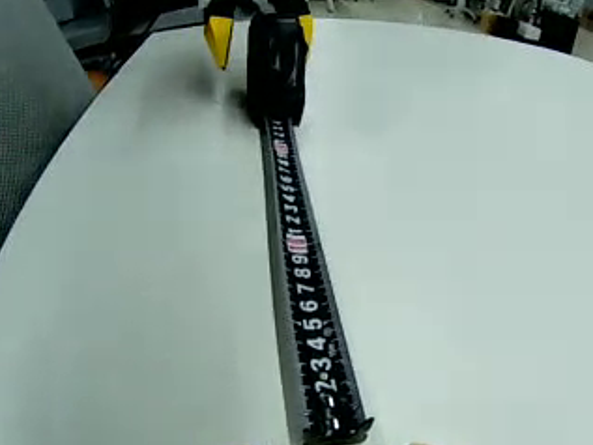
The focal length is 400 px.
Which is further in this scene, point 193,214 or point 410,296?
point 193,214

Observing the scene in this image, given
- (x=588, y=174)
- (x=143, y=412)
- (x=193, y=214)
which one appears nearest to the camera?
(x=143, y=412)

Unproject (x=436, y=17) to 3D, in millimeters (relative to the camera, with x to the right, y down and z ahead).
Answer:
(1556, -2445, 3979)

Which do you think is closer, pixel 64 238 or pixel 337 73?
pixel 64 238

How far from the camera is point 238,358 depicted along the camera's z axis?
0.165m

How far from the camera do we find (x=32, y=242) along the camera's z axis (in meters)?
0.221

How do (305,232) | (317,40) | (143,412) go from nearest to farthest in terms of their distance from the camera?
(143,412)
(305,232)
(317,40)

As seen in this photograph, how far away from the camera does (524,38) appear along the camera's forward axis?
371.5 centimetres

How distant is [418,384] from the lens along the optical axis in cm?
15.4

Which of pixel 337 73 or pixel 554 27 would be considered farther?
pixel 554 27

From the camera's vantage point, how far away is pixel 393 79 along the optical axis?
41.6 centimetres

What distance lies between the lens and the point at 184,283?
0.197 metres

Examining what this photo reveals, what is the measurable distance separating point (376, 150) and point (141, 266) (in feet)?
0.618

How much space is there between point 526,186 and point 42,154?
42.6 cm

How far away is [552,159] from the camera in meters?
0.303

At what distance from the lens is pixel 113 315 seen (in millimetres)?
181

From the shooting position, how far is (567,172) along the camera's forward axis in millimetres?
289

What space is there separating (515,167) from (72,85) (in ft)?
1.471

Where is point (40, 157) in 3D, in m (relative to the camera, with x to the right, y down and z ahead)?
(-0.244, -0.067, 0.316)

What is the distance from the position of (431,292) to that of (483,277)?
0.035 m

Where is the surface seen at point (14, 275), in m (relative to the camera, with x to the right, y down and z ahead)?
(-0.178, 0.027, 0.199)

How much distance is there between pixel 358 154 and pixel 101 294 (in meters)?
0.199

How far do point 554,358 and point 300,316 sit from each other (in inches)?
5.11
